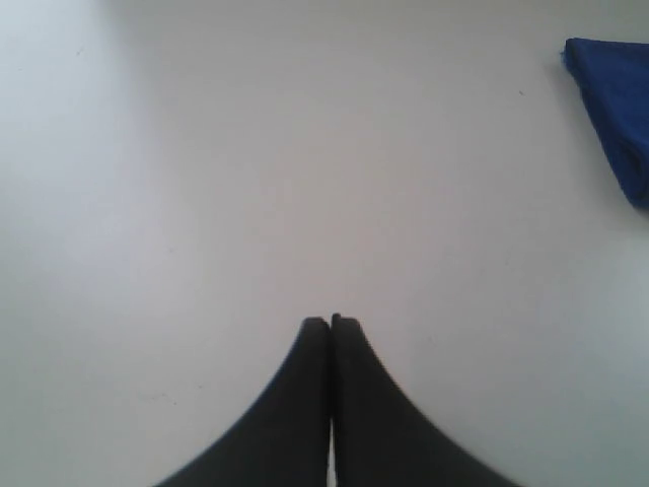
point (470, 49) depth (from camera) (meters): 0.428
point (413, 389) ↔ point (357, 289) distance (meters): 0.058
sensor-to-point (503, 153) distance (meters): 0.334
point (121, 114) distance from lens (meters): 0.368
camera depth of point (204, 359) (meters): 0.233
depth reading for point (178, 333) (meters): 0.243
point (357, 289) distance from viewpoint (meters): 0.260
point (413, 389) observed depth (meters): 0.223
